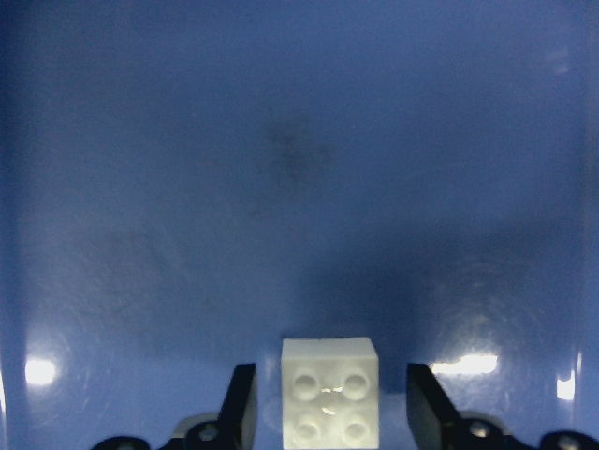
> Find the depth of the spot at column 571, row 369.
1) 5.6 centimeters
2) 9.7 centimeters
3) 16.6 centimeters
3
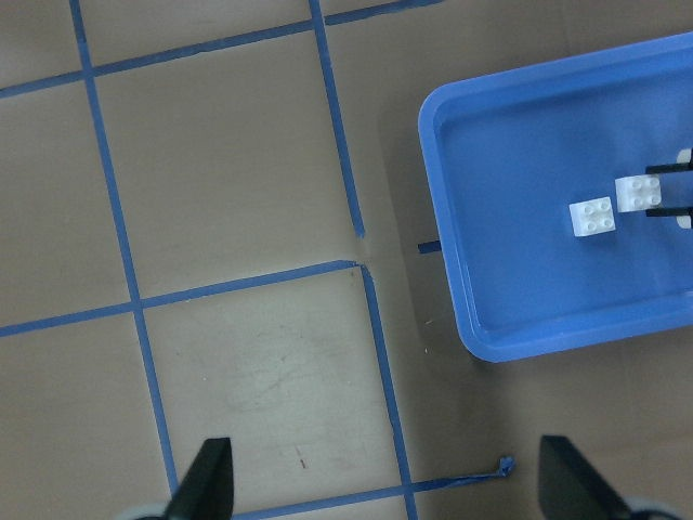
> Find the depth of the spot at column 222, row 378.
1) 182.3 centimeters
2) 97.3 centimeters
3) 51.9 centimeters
3
